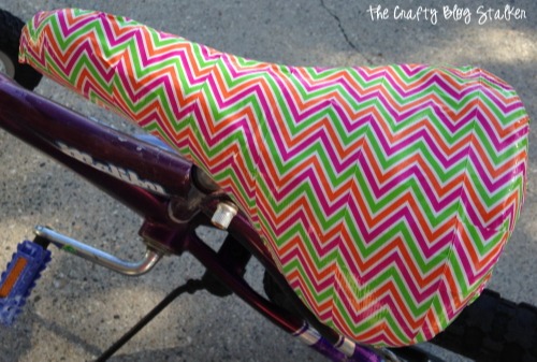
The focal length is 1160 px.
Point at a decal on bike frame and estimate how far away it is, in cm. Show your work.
Pixel: (112, 170)
Edges: (56, 143), (167, 193)
Size in the image = sqrt((167 - 56)**2 + (193 - 143)**2) = 122 px
Physical size ~ 7.7 cm
Depth = focal length * physical size / size in the image = 1160 * 7.7 / 122 = 73.2 cm
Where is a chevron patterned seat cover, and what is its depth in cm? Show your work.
Pixel: (325, 164)
Edges: (29, 23), (502, 246)
Size in the image = sqrt((502 - 29)**2 + (246 - 23)**2) = 523 px
Physical size ~ 27.3 cm
Depth = focal length * physical size / size in the image = 1160 * 27.3 / 523 = 60.6 cm
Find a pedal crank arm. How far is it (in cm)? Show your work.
Pixel: (100, 254)
Edges: (35, 234), (151, 268)
Size in the image = sqrt((151 - 35)**2 + (268 - 234)**2) = 121 px
Physical size ~ 9.0 cm
Depth = focal length * physical size / size in the image = 1160 * 9.0 / 121 = 86.3 cm
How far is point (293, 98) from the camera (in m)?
0.614
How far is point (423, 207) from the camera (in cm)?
58.9
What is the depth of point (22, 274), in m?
0.852
